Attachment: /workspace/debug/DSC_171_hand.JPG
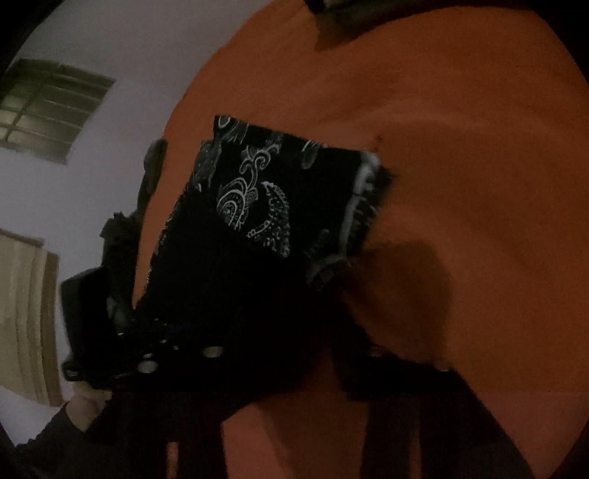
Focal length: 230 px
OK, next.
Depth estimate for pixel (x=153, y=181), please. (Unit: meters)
0.518 m
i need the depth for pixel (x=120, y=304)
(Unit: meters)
0.503 m
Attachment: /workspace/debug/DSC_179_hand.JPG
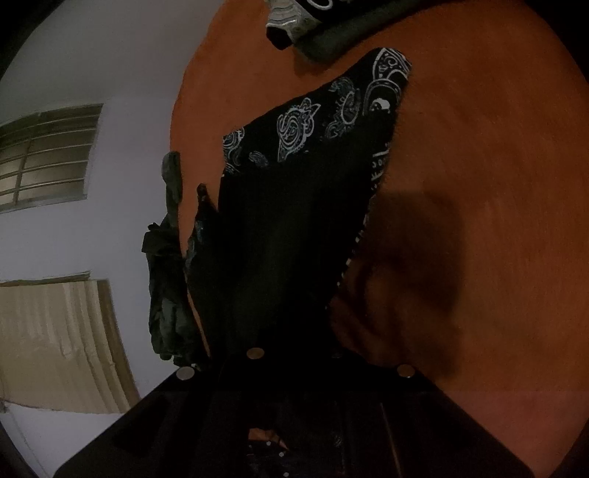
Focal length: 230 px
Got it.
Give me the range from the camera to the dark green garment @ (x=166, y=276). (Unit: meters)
0.749 m
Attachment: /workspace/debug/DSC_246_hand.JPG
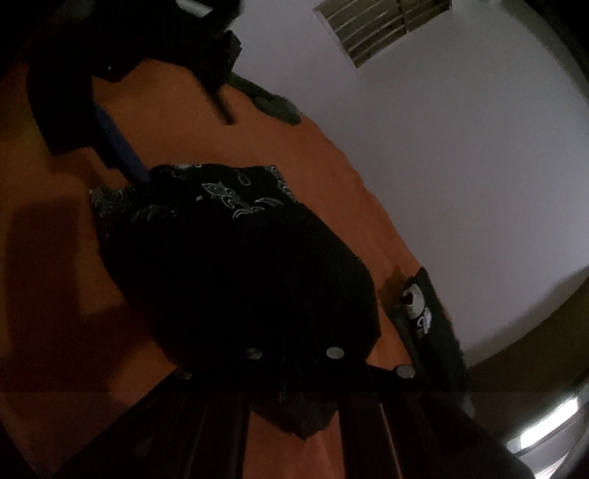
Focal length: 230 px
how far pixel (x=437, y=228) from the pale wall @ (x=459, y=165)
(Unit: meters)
0.300 m
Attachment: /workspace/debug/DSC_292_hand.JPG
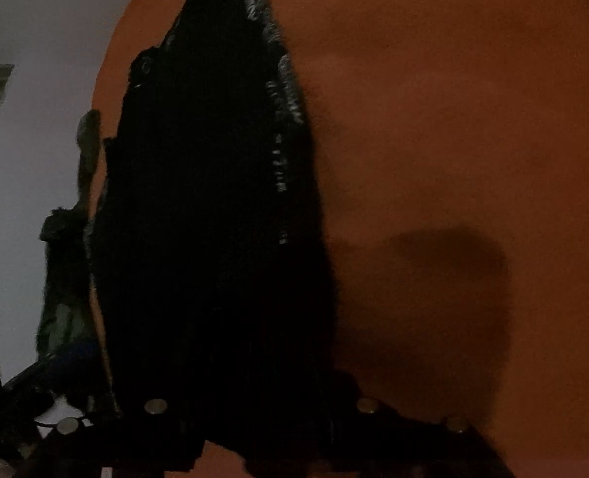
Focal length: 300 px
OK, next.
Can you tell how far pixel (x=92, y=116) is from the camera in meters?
0.633 m
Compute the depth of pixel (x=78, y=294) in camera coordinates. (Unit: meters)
0.661 m
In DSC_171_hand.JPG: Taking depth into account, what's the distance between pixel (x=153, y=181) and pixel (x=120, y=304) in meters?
0.361 m
